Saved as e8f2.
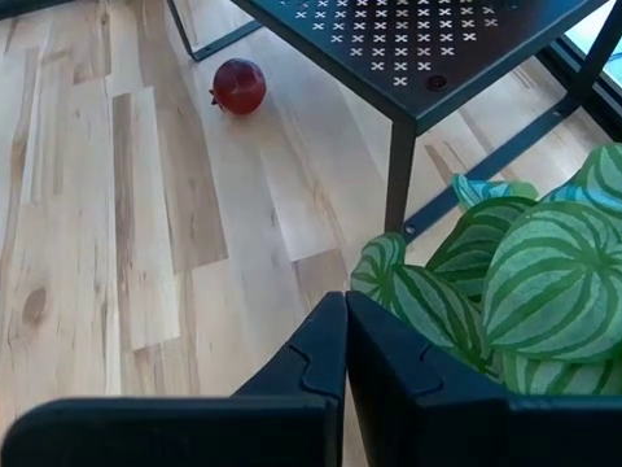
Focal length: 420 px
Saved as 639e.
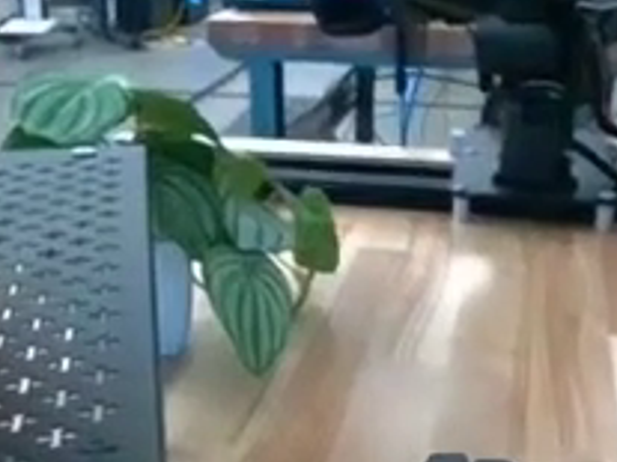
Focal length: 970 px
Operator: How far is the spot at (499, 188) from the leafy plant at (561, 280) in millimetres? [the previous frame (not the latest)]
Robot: My estimate is 81 millimeters.
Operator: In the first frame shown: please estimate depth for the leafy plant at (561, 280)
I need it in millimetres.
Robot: It's 149 millimeters away.
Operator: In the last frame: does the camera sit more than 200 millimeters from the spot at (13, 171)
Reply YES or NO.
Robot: YES
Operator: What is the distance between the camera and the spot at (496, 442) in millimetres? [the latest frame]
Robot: I'd estimate 418 millimeters.
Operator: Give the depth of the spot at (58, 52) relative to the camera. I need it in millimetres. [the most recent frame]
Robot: I'd estimate 4861 millimeters.
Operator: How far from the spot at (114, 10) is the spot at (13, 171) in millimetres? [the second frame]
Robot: Looks like 4831 millimeters.
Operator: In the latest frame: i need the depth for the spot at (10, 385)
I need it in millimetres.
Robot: 200 millimeters.
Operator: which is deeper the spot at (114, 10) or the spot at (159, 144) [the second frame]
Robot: Farther: the spot at (114, 10)
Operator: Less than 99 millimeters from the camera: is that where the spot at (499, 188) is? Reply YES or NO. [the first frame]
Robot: NO
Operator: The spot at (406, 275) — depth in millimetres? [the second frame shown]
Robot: Close to 598 millimeters.
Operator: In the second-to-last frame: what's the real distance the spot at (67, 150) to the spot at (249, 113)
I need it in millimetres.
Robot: I'd say 183 millimeters.
